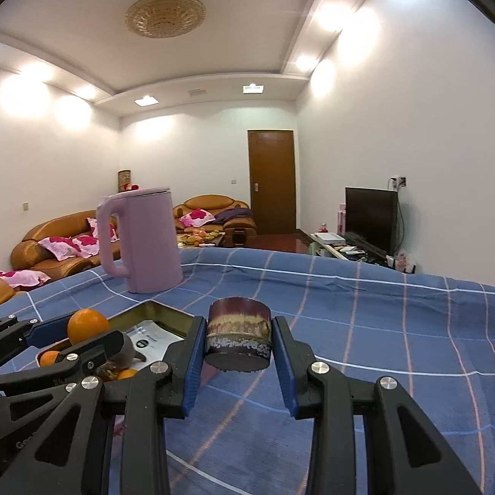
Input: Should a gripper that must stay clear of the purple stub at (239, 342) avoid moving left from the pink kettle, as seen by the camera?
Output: no
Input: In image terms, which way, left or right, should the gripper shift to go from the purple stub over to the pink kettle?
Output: left
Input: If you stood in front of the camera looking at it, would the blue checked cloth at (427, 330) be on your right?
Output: no
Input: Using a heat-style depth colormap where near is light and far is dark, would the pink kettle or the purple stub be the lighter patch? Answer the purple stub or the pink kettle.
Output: the purple stub
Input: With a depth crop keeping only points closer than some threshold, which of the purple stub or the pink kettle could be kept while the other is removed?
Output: the purple stub
